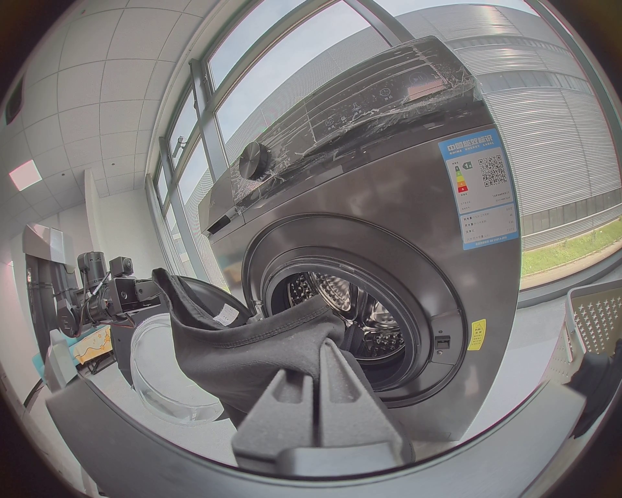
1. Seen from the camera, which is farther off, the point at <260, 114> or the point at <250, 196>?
the point at <260, 114>
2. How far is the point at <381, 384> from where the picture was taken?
about 261 mm
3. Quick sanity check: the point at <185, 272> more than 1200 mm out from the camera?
yes
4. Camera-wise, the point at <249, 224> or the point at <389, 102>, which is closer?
the point at <389, 102>
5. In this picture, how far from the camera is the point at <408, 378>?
about 224 mm
